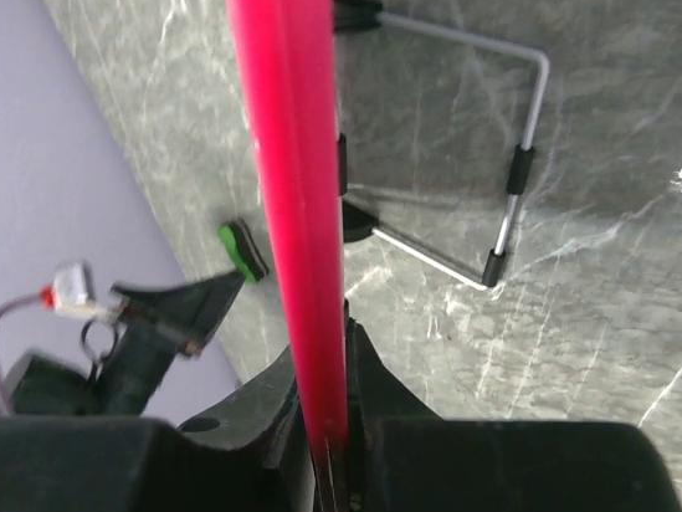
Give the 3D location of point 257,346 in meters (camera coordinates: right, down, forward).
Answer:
(-0.120, 0.130, 0.706)

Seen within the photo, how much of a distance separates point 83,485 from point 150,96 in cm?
57.7

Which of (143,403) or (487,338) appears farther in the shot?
(143,403)

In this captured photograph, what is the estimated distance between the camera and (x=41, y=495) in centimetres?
3.1

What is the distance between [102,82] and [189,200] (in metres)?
0.184

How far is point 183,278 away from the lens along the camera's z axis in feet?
2.632

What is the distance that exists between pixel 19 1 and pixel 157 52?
295 mm

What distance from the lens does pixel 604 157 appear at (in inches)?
9.07

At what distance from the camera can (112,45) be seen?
54.6 cm

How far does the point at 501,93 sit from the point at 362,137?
0.112m

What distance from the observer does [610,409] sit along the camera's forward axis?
30.3cm

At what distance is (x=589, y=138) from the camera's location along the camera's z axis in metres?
0.231

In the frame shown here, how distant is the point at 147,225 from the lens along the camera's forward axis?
0.756 metres

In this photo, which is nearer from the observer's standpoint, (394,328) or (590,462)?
(590,462)

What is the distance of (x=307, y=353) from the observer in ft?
0.234

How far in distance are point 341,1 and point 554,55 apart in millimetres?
130

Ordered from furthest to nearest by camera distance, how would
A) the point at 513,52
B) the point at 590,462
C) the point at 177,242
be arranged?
the point at 177,242 > the point at 513,52 > the point at 590,462

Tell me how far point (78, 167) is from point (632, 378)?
27.75 inches

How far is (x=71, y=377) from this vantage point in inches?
17.58

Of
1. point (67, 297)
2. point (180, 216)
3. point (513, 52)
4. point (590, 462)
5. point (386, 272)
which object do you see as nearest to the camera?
point (590, 462)

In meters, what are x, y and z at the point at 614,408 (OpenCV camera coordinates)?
(0.174, 0.097, 0.300)

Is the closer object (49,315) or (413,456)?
(413,456)

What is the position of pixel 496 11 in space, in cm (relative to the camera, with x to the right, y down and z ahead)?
(7.4, -11.7, 23.3)
